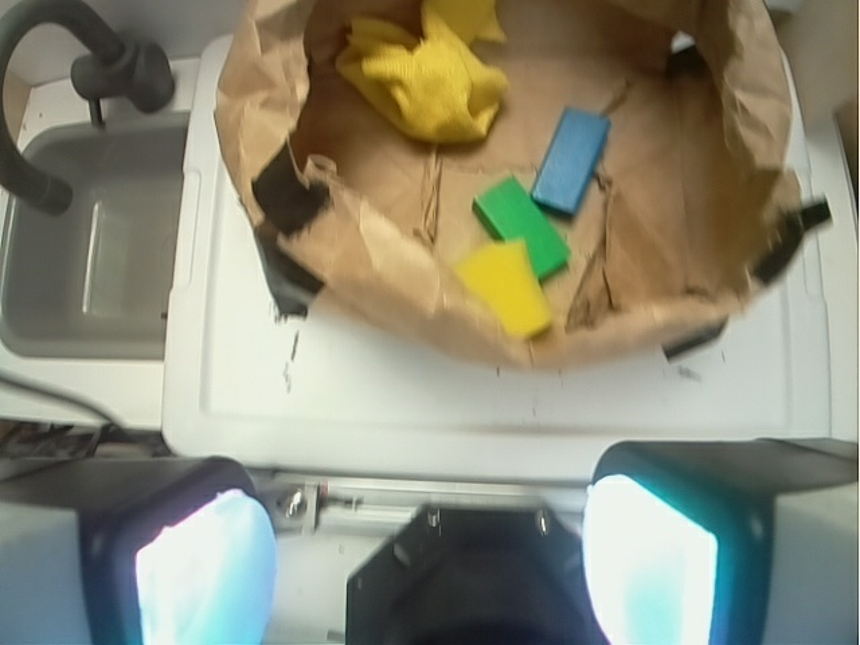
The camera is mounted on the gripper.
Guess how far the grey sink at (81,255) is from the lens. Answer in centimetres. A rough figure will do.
31 cm
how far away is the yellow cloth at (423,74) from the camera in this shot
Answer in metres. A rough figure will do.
0.24 m
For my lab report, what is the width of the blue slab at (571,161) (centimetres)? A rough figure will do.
3 cm
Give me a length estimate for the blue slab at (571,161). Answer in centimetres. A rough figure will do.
6 cm
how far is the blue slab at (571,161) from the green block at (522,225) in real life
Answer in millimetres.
49 mm
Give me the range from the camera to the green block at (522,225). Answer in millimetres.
263 mm
